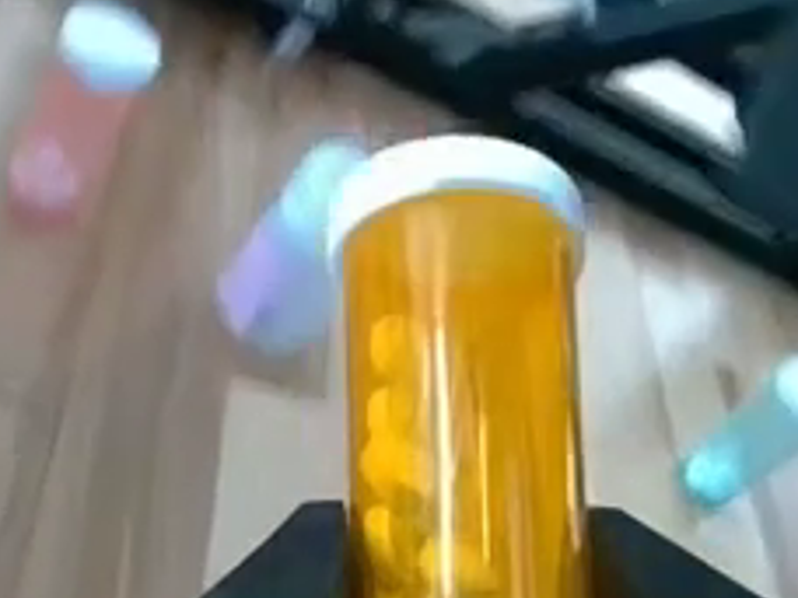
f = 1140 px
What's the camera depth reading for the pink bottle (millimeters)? 298 mm
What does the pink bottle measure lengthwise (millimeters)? 67 mm
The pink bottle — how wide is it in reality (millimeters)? 25 mm
